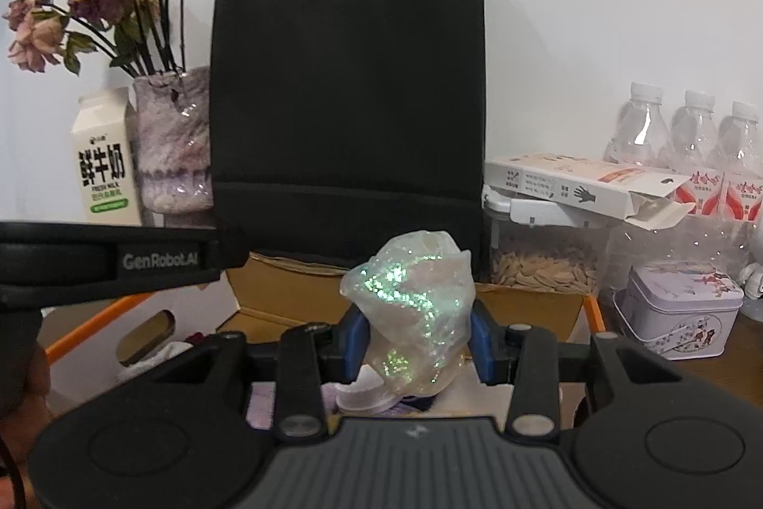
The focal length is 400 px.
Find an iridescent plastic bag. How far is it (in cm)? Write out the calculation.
Position in the image: (415, 291)
Edges: (372, 331), (475, 294)
Apparent span = sqrt((475 - 372)^2 + (331 - 294)^2) = 109 px
Physical span ≈ 3.6 cm
Distance = focal length * physical span / apparent span = 400 * 3.6 / 109 = 13.2 cm
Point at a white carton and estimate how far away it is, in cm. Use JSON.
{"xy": [626, 193], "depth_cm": 24.1}
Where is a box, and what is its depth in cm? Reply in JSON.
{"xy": [679, 308], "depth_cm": 26.6}
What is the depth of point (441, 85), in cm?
27.4
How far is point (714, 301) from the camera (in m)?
0.260
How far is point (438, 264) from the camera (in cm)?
13.4
